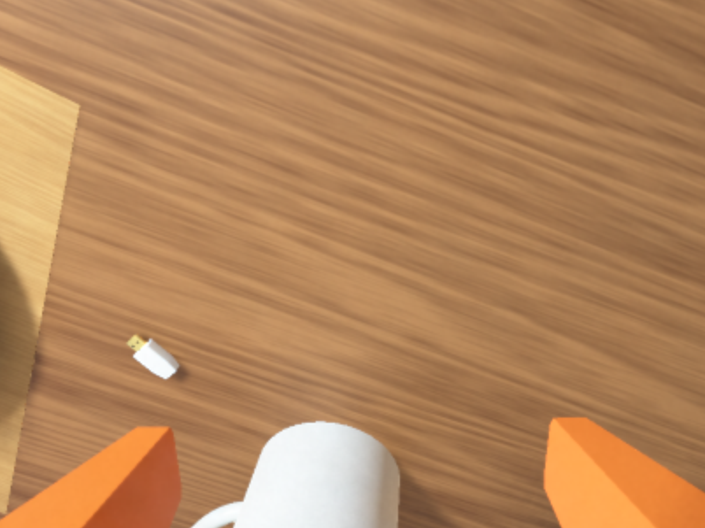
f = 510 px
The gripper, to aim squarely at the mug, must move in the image down.
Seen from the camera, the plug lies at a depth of 253 millimetres.
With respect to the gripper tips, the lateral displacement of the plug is 103 millimetres left.
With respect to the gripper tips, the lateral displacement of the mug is 23 millimetres left.
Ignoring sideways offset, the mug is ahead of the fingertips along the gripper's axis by 85 millimetres.
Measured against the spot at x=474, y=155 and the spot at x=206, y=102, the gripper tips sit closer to the spot at x=474, y=155.
